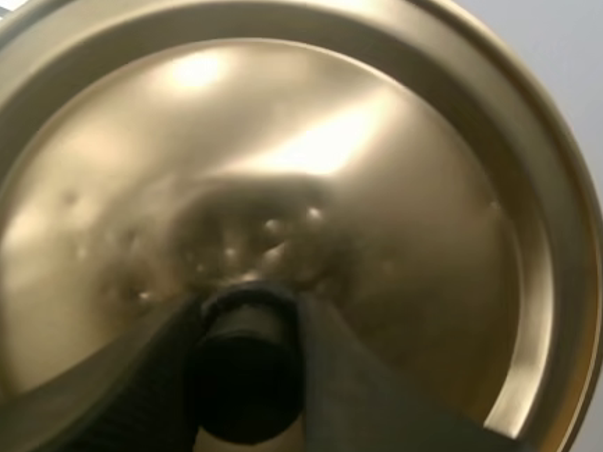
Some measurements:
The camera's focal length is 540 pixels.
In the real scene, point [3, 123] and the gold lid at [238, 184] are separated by 6.2cm, point to point.
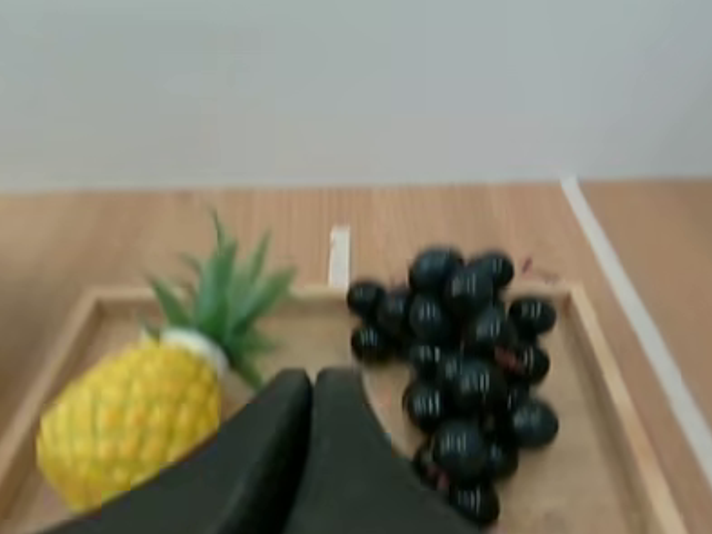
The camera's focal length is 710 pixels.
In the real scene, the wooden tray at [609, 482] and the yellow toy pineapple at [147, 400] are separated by 18.3cm, point to point.
